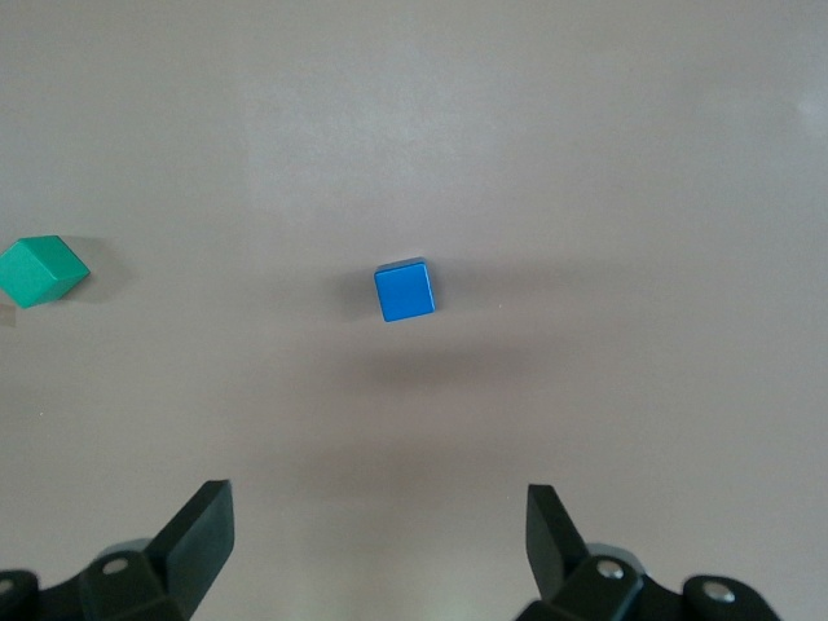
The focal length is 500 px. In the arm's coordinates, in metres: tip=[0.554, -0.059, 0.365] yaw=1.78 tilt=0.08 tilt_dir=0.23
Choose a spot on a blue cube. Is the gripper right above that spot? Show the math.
Blue cube: pixel (405, 289)
Going straight down, the gripper lands at: (401, 308)
Error right in the picture ≈ 0.004 m
Error up in the picture ≈ 0.019 m
Picture right, in the arm's axes = (cos(yaw), sin(yaw)) = (cos(1.78), sin(1.78)) = (-0.208, 0.978)
Picture up, in the arm's axes = (-sin(yaw), cos(yaw)) = (-0.978, -0.208)
Move = error right · picture right + error up · picture up = 0.004 · (-0.208, 0.978) + 0.019 · (-0.978, -0.208) = (-0.019, 0.000) m
Goal = tip + move = (0.554, -0.059) + (-0.019, 0.000) = (0.535, -0.059) m
Distance to move = √((-0.019)² + 0.000²) = 0.019 m
Lined up (within 0.02 m)? 0.019 < 0.02, so yes
